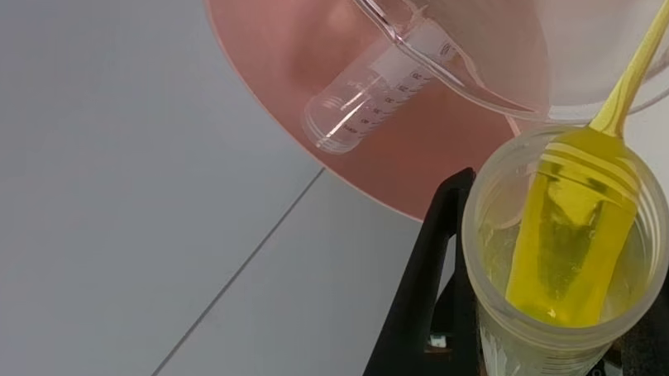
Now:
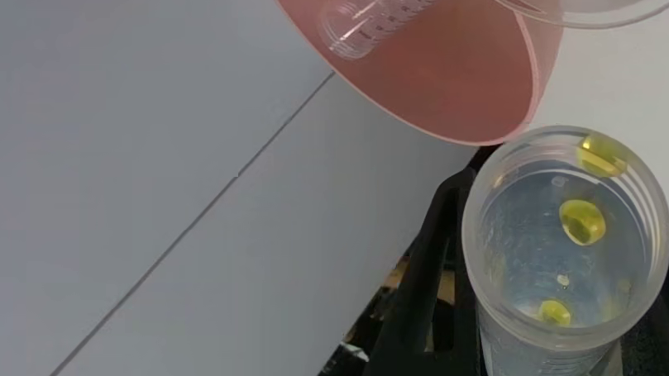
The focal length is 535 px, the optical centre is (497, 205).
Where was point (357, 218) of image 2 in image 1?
[364, 302]
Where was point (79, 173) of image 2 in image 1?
[63, 293]
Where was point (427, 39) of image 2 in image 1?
[416, 125]
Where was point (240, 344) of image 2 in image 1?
out of view
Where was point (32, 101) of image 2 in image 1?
[10, 225]
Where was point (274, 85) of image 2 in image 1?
[268, 179]
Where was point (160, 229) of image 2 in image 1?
[153, 339]
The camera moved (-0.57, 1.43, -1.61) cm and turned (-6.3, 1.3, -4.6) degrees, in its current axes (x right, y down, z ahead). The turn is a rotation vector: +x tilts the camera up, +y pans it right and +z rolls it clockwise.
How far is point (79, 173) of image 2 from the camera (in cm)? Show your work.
In image 1: (63, 293)
Lens distortion: small
With the camera's turn undone = (63, 293) rotated by (6.3, -1.3, 4.6) degrees = (43, 199)
Disparity in x = 43 - 79 = -36 px
Pixels from centre = 43 - 497 = -454 px
Depth = (focal length * move right - pixels from centre * move ahead) / disparity = (535 * (-0.57) - (-454) * (-1.61)) / (-36) = (-304.95 - 730.94) / (-36) = -1035.89 / (-36) = 28.8 cm
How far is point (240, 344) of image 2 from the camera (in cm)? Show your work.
In image 1: out of view, so can't triangulate
Depth by eye: about 49.4 cm
